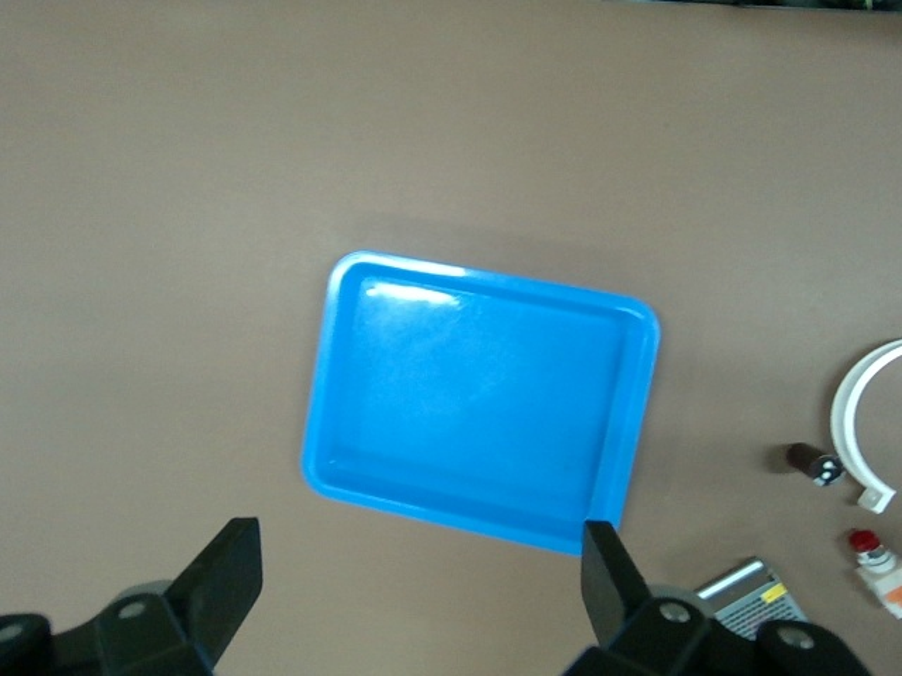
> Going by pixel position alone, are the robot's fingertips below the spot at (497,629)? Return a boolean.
False
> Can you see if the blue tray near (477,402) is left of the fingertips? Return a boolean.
False
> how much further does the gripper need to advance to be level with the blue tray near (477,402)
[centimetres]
41.4
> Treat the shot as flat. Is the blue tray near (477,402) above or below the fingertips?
Above
